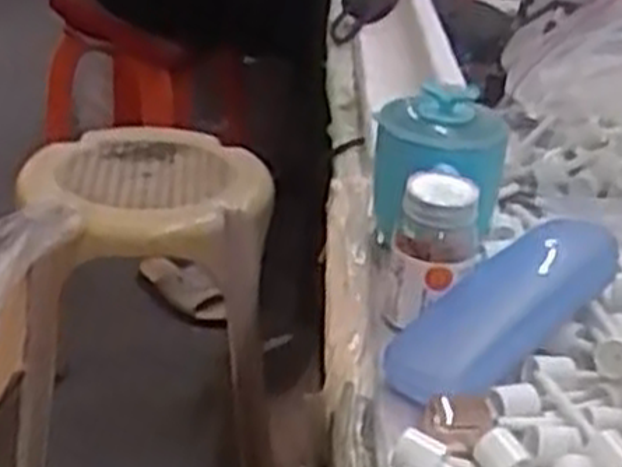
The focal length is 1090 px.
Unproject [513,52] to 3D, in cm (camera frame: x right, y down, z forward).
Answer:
(20.7, -18.5, 111.3)

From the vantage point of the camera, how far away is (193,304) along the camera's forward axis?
2062 mm

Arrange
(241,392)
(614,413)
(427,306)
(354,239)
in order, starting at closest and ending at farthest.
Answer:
(614,413) → (427,306) → (354,239) → (241,392)

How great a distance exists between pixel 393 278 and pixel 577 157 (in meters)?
0.251

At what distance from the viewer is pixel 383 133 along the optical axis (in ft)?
2.223

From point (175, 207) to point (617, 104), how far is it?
79.0 centimetres

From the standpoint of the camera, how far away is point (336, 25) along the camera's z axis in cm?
137.1

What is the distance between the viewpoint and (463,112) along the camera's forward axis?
0.673 meters

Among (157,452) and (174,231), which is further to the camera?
(157,452)

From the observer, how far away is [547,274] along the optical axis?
611 mm

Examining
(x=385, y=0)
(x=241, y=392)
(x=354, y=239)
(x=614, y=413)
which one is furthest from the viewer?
(x=241, y=392)

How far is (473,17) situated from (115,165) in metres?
0.565

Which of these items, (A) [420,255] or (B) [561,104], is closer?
(A) [420,255]

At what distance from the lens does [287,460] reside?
1.624m

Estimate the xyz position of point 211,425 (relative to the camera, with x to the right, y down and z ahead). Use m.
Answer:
(-0.164, 0.319, 1.818)

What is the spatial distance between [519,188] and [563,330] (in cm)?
20.7

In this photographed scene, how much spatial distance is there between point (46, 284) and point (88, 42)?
92.3 cm

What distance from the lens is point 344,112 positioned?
1.076 m

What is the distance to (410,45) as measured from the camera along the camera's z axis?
44.85 inches

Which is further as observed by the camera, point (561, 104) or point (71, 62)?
point (71, 62)

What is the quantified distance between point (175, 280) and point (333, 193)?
1345mm

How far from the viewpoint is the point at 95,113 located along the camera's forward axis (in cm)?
268.0

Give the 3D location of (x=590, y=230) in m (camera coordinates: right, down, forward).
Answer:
(0.158, -0.002, 0.611)
